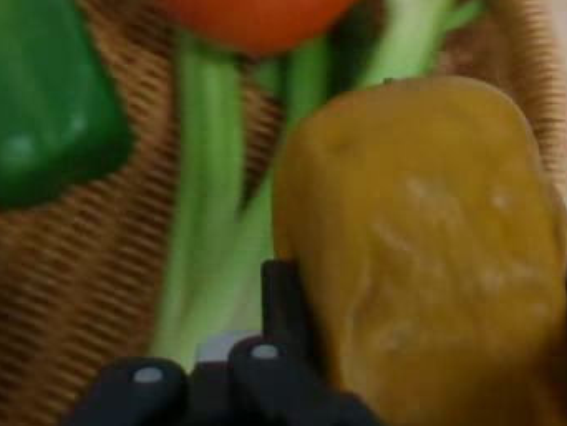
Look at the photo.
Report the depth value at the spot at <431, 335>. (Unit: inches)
6.3 in
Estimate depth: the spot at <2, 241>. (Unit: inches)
13.8 in
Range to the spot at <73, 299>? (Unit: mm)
349 mm
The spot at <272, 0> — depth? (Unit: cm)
31.6 cm
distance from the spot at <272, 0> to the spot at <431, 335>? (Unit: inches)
7.1 in
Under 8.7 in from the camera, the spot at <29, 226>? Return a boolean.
false
